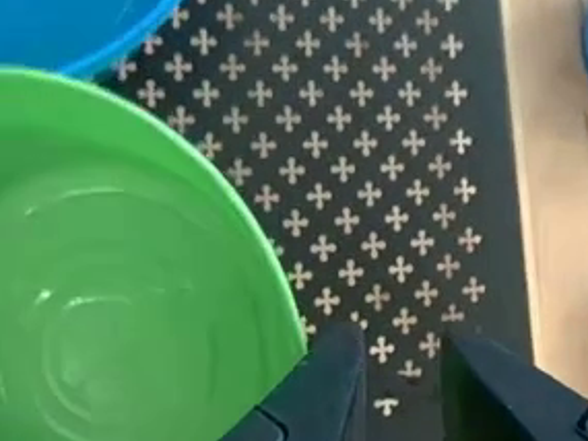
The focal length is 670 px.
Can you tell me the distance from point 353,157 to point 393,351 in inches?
2.41

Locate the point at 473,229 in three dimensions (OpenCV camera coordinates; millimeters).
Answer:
(58, 3, 213)

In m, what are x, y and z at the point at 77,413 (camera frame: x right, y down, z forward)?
(-0.053, 0.047, 0.168)

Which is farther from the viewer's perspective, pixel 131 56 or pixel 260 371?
pixel 131 56

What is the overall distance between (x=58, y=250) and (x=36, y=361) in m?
0.028

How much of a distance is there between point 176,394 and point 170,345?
1.2 centimetres

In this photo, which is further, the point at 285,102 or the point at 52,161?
the point at 285,102

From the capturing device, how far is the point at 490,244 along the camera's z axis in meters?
0.214

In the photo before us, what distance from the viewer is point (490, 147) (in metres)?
0.218

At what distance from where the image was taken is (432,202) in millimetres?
213

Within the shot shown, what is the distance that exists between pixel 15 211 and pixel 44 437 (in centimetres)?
5.5

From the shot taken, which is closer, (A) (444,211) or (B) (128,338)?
(B) (128,338)

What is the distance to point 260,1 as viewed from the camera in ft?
0.695

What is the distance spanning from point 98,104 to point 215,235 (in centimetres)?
4.1

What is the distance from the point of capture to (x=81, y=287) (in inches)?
6.57

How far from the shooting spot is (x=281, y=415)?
7.3cm

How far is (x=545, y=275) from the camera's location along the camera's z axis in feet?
1.248

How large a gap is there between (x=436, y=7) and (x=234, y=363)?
0.134m

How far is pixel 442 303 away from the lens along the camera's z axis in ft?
0.685

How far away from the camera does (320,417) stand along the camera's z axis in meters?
0.073

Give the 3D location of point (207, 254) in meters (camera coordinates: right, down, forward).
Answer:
(-0.020, 0.008, 0.160)
